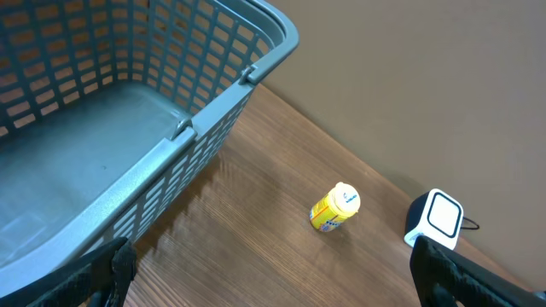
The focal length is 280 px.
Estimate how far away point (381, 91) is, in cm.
61.6
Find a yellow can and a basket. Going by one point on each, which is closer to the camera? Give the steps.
Yellow can: pixel (338, 205), depth: about 46.6 cm
Basket: pixel (131, 73), depth: about 51.3 cm
Compare the depths: 46.6 < 51.3
Closer to the camera: yellow can
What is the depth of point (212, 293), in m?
0.39
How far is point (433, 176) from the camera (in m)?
0.66
